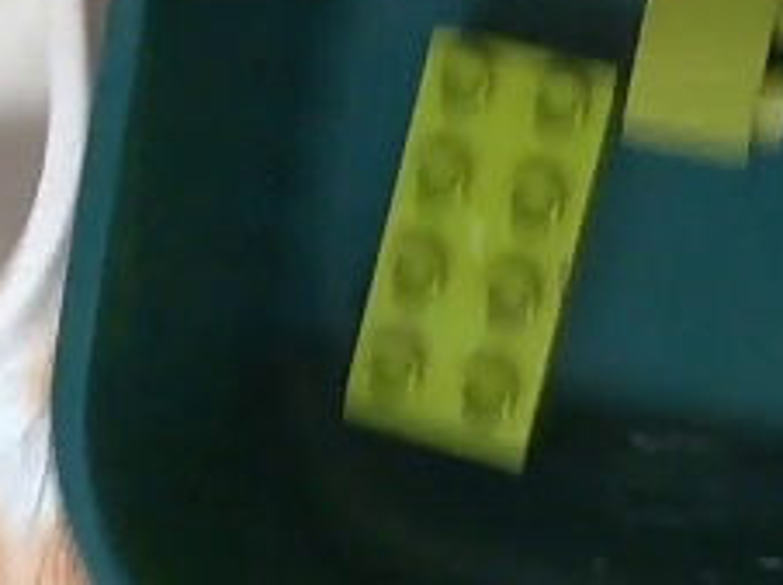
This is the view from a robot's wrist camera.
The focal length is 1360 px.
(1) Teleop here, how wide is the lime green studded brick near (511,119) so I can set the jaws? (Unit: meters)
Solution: About 0.031 m.
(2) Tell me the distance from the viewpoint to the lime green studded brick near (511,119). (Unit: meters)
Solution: About 0.219 m.
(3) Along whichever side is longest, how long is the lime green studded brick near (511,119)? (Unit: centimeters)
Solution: About 6.7 cm.
